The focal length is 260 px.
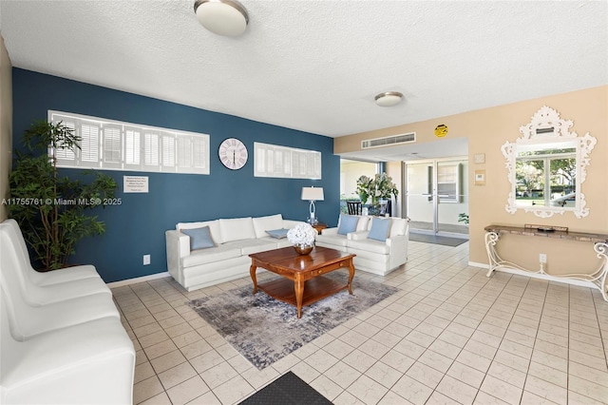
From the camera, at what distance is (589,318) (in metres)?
2.70

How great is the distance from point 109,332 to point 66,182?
2343 millimetres

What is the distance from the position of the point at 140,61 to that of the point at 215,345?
2.97 m

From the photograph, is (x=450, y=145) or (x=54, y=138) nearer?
(x=54, y=138)

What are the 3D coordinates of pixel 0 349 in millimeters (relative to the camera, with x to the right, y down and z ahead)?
(-1364, 660, 1182)

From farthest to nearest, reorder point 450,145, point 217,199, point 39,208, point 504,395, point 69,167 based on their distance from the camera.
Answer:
1. point 450,145
2. point 217,199
3. point 69,167
4. point 39,208
5. point 504,395

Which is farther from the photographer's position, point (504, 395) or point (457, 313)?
point (457, 313)

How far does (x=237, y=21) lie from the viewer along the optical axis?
2020mm

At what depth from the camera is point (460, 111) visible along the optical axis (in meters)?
4.55

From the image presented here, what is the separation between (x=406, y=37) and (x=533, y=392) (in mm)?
2856

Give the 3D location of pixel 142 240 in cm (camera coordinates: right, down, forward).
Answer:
(-238, 55, 386)

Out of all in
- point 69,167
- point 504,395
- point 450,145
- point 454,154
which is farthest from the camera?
point 454,154

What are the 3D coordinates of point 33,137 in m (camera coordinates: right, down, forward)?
(-3.06, -0.74, 2.98)

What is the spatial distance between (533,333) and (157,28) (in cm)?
434

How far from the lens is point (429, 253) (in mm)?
5488

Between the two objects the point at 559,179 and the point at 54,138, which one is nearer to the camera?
the point at 54,138

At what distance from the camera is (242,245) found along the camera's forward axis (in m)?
4.08

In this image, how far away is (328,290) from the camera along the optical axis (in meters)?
3.19

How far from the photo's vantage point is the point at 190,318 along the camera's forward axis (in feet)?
9.00

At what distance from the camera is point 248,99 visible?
4.00m

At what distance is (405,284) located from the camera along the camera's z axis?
12.0 ft

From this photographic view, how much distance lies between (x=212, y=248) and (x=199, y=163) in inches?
59.1

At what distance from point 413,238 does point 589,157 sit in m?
3.99
